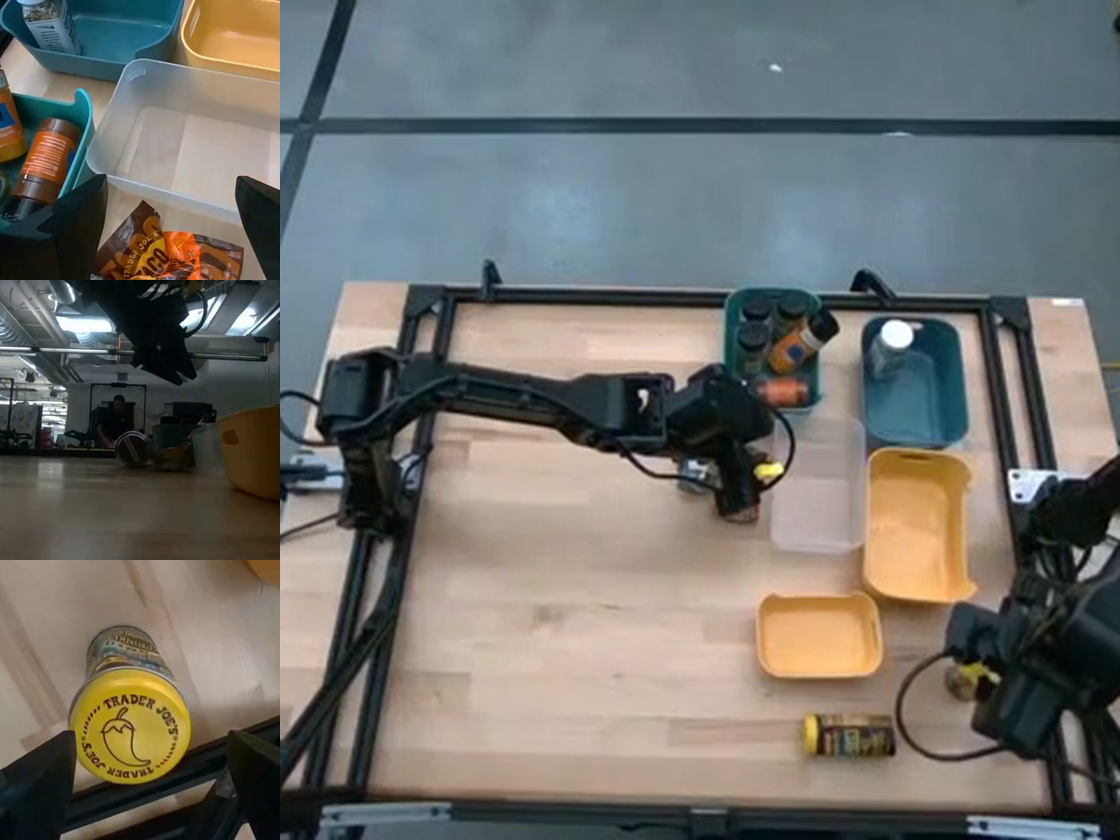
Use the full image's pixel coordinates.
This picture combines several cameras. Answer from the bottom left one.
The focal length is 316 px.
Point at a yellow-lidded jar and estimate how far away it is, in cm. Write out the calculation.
Position in the image: (129, 726)
Endpoints: (68, 726), (177, 686)
Apparent size = √((177 - 68)² + (726 - 686)²) = 116 px
Physical size ≈ 4.3 cm
Depth = focal length × physical size / apparent size = 316 × 4.3 / 116 = 11.7 cm
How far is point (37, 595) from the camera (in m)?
0.20
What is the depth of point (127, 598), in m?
0.20
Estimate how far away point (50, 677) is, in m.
0.23
